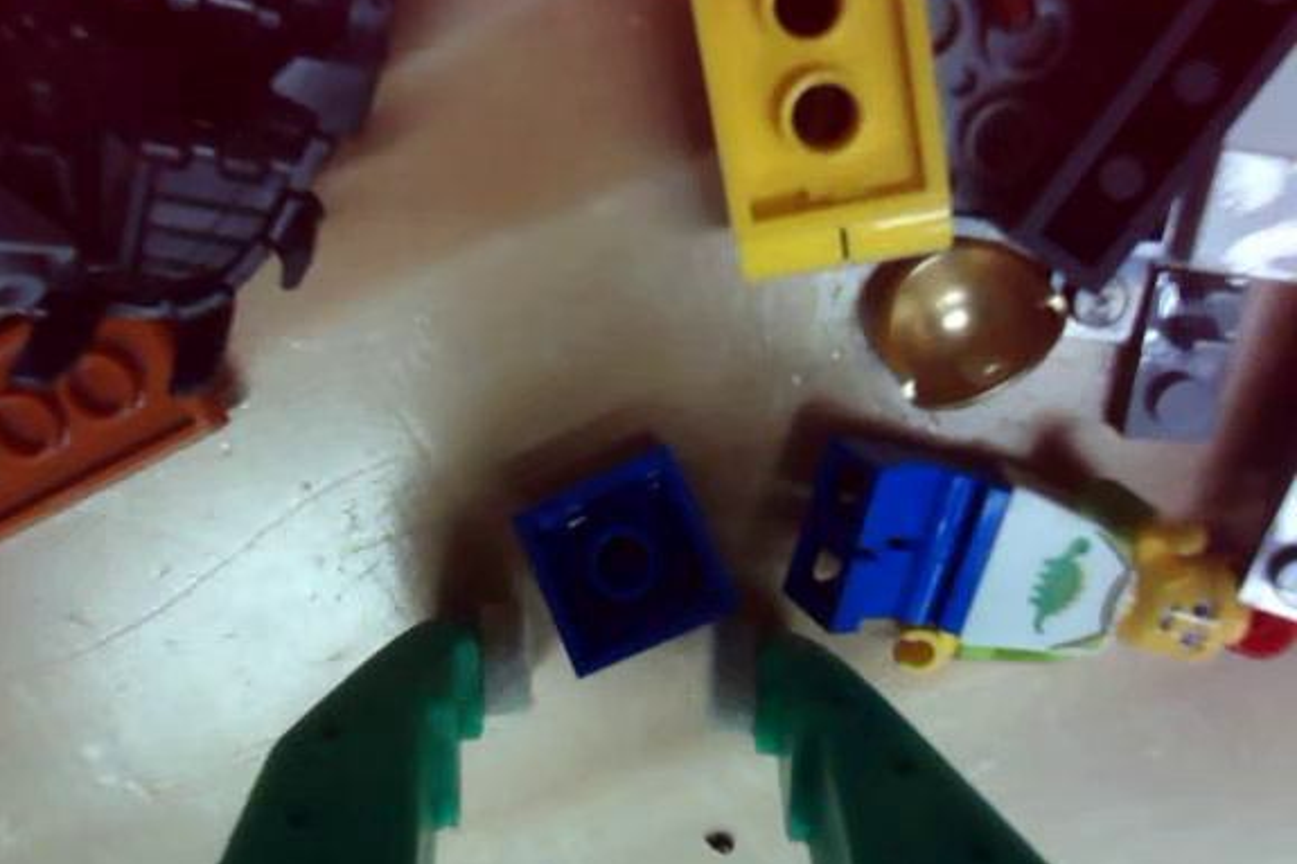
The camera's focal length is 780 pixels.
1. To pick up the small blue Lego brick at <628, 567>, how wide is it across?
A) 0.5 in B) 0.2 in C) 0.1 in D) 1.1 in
D) 1.1 in
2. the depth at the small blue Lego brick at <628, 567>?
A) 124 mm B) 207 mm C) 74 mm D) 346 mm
A) 124 mm
